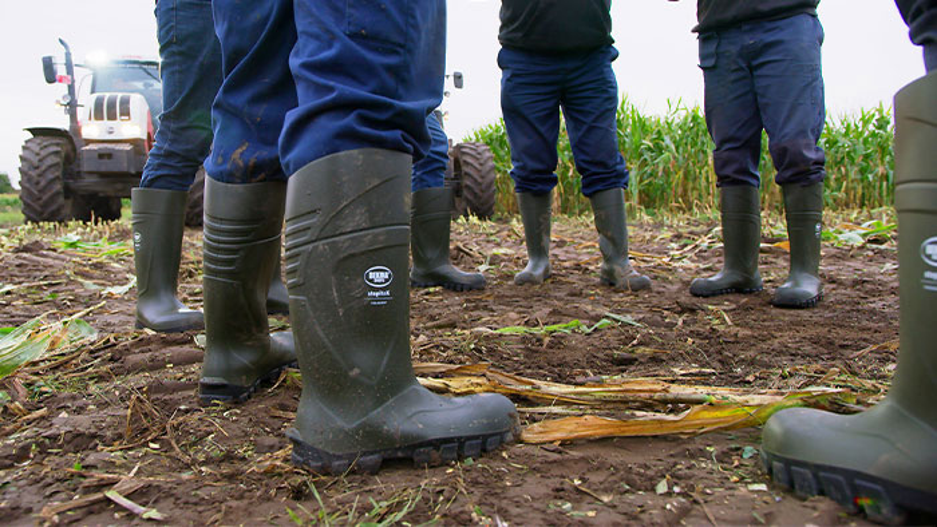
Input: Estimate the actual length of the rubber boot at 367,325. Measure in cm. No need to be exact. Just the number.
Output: 38
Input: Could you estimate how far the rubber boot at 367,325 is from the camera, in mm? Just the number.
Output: 1040
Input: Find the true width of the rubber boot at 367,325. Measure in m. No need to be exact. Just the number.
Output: 0.14
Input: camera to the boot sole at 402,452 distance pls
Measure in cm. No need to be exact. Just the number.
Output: 105
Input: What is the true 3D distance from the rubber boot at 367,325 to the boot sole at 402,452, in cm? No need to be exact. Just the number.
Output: 17
